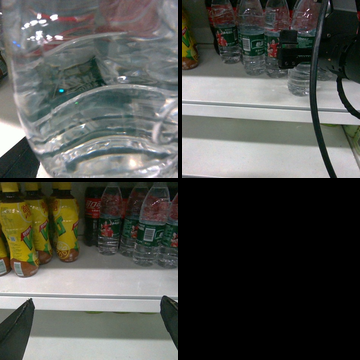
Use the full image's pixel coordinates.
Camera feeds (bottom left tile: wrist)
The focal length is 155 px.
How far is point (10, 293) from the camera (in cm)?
32.8
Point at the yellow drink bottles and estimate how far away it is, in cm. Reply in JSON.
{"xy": [18, 229], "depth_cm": 31.2}
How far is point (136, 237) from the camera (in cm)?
40.9
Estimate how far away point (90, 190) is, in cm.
45.8
